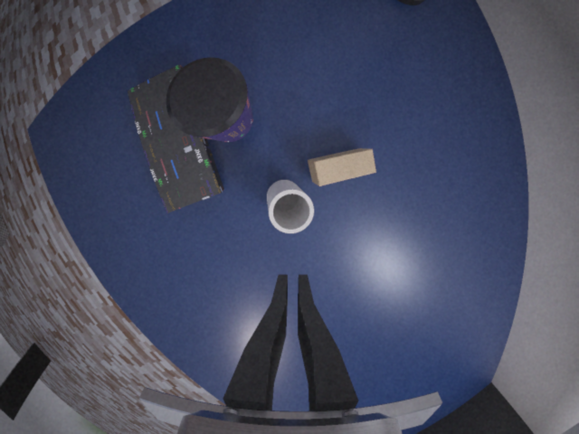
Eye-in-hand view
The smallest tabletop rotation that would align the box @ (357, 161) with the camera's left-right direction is 14 degrees.
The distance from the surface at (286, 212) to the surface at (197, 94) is 178 mm.
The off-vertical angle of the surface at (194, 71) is 90 degrees.
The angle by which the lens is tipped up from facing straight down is 18 degrees.
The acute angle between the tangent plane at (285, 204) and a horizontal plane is 1 degree.
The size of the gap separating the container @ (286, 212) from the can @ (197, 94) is 64 mm.
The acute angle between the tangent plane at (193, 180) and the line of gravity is 90 degrees.
